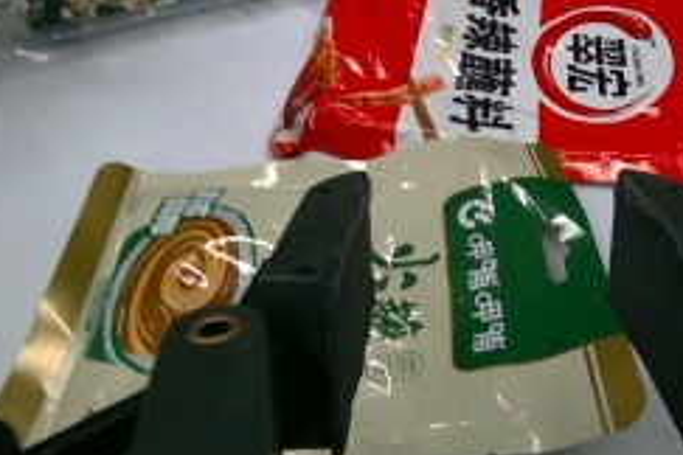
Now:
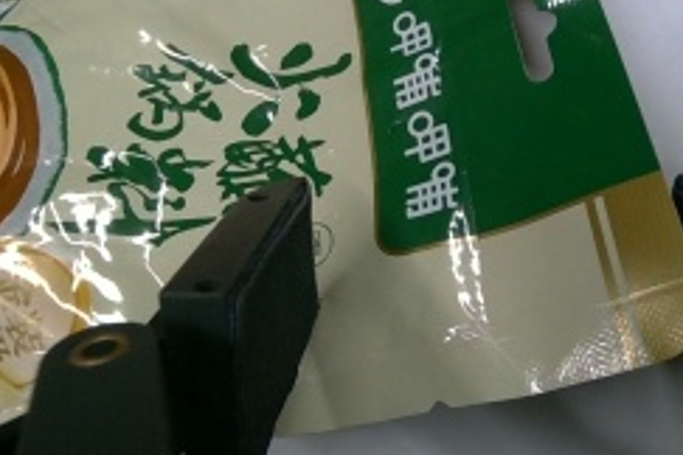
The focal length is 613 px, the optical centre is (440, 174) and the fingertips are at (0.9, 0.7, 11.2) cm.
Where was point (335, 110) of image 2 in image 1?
[427, 286]
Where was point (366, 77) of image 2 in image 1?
[449, 268]
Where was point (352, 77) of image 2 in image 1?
[440, 267]
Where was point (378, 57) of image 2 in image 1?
[457, 258]
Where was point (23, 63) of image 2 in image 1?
[234, 229]
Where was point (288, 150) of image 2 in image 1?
[394, 306]
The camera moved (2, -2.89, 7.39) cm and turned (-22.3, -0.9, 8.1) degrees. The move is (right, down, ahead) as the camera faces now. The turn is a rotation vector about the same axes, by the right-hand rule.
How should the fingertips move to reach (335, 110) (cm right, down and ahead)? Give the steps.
In image 1: (427, 286)
Lens distortion: small
Without the rotation = (427, 286) rotated by (22.3, 0.9, -8.1) degrees = (436, 45)
Shift in x = 436 - 335 = 101 px
Pixels from centre = 436 - 440 = -4 px
Depth = (focal length · move right - pixels from centre · move ahead) / shift = (613 · 2 - (-4) · 7.39) / 101 = (1226 - (-29.56)) / 101 = 1255.56 / 101 = 12.4 cm
Right of the camera = (x - centre x) · depth / focal length = (335 - 440) · 12.4 / 613 = -2.1 cm
Down from the camera = (y - centre y) · depth / focal length = (110 - 174) · 12.4 / 613 = -1.3 cm
From the fingertips = (right, down, depth) - fingertips = (-2.1, -1.3, 12.4) - (0.9, 0.7, 11.2) = (-3.0, -2.0, 1.2) cm
Is that point where the fingertips would close? no
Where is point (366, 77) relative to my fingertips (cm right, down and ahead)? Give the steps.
In image 1: (449, 268)
Lens distortion: small
Without the rotation = (449, 268) rotated by (22.3, 0.9, -8.1) degrees = (455, 24)
Shift in x = 455 - 366 = 89 px
Pixels from centre = 455 - 440 = 15 px
Depth = (focal length · move right - pixels from centre · move ahead) / shift = (613 · 2 - 15 · 7.39) / 89 = (1226 - 110.85) / 89 = 1115.15 / 89 = 12.5 cm
Right of the camera = (x - centre x) · depth / focal length = (366 - 440) · 12.5 / 613 = -1.5 cm
Down from the camera = (y - centre y) · depth / focal length = (77 - 174) · 12.5 / 613 = -2.0 cm
From the fingertips = (right, down, depth) - fingertips = (-1.5, -2.0, 12.5) - (0.9, 0.7, 11.2) = (-2.4, -2.7, 1.3) cm
Is that point where the fingertips would close? no
